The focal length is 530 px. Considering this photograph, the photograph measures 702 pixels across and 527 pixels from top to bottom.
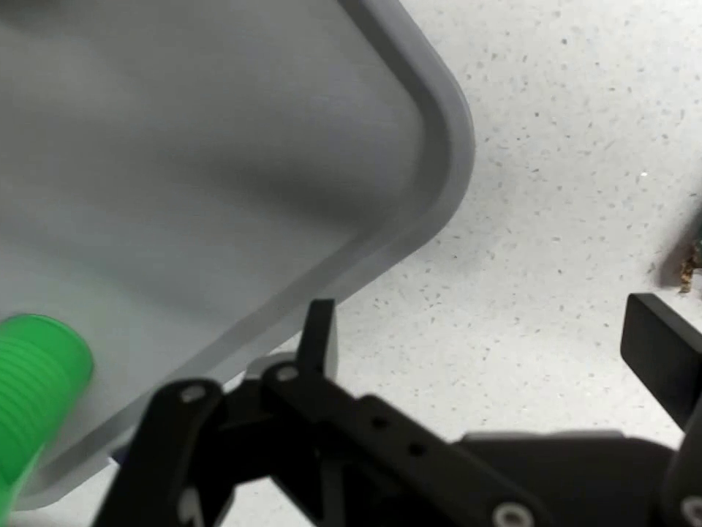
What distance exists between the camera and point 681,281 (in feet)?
0.845

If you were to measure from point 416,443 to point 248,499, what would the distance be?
332mm

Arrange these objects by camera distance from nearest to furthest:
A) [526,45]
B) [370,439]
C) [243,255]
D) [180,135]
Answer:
1. [370,439]
2. [526,45]
3. [180,135]
4. [243,255]

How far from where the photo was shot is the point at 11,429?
0.256 metres

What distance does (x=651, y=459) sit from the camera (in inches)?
3.39

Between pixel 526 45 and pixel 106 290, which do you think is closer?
pixel 526 45

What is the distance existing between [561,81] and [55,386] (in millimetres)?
294

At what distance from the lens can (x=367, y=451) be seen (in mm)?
84

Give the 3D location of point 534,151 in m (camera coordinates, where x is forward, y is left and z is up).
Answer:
(0.248, -0.087, 0.053)

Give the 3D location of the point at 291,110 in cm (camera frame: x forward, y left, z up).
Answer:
(24.9, 2.8, 7.1)

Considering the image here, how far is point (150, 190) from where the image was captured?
27.5 centimetres

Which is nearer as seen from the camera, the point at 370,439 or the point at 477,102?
the point at 370,439

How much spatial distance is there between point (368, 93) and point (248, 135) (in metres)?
0.061

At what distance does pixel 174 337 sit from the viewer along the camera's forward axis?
315 mm

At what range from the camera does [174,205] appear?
0.910 feet

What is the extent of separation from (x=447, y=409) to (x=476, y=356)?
43mm

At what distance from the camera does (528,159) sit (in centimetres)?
25.0

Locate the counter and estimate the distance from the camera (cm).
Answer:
(550, 147), 24.6 cm
